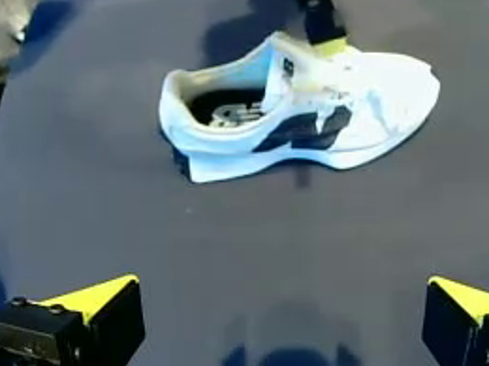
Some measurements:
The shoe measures 126 mm across.
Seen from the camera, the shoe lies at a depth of 347 mm.
